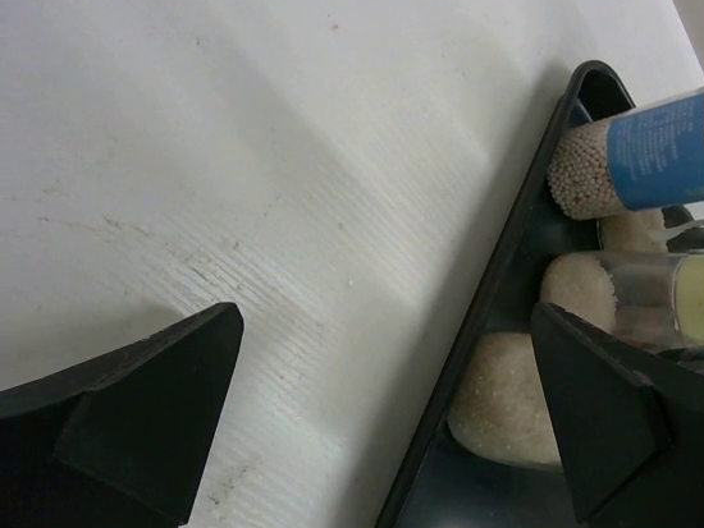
How far ahead, along the approach direction, is the blue-banded bottle at pixel [691, 150] from the gripper fingers?
Estimated 11.3 centimetres.
Tell me the sideways distance I'd have to cover to line up with the blue-banded bottle at pixel [691, 150].
Close to 14.7 centimetres right.
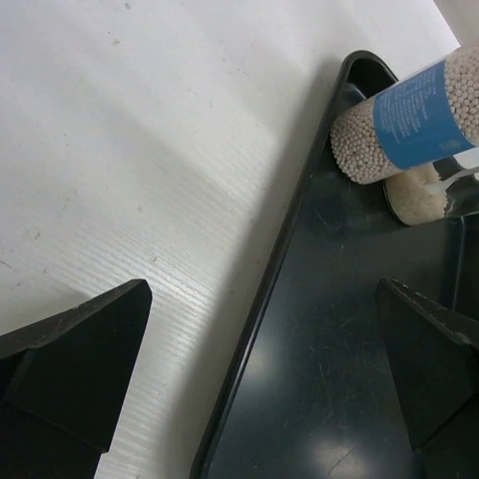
How far ahead, along the approach direction, is the blue-banded bottle at pixel [442, 100] from the gripper fingers?
Estimated 12.2 centimetres.
Tell me the sideways distance I'd have to cover to line up with the blue-banded bottle at pixel [442, 100].
Close to 10.1 centimetres right.
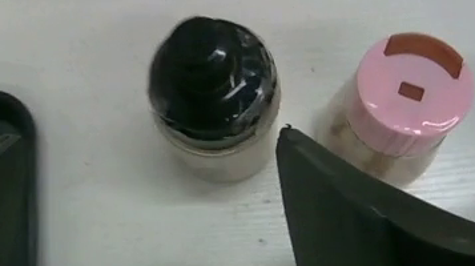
How far ahead, along the approach direction, is the pink-capped bottle at pixel [409, 101] from the gripper fingers?
Estimated 4.8 centimetres.
Tell me the sideways distance I'd have to cover to line up with the black-capped bottle at pixel [214, 96].
Close to 2.6 centimetres right.
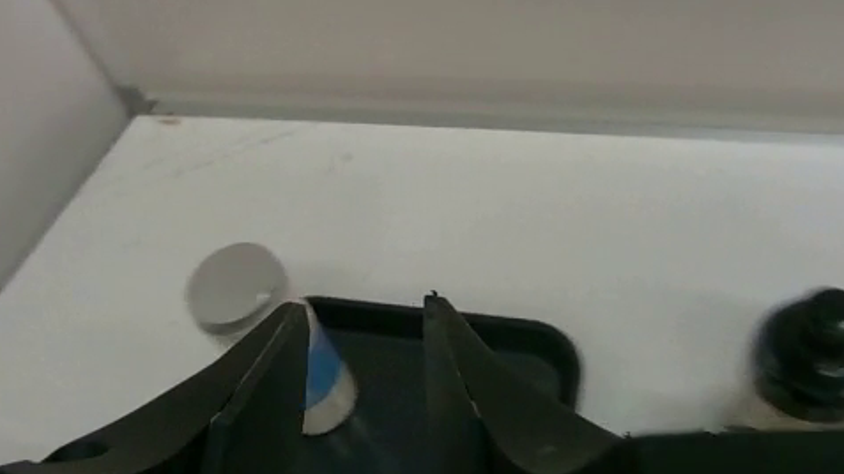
How far ahead, along the approach direction, is the black-capped bottle from the gripper fingers?
Estimated 7.4 centimetres.
Tell me the sideways distance I'd have to cover to line up with the black-capped bottle.
Close to 20.2 centimetres right.
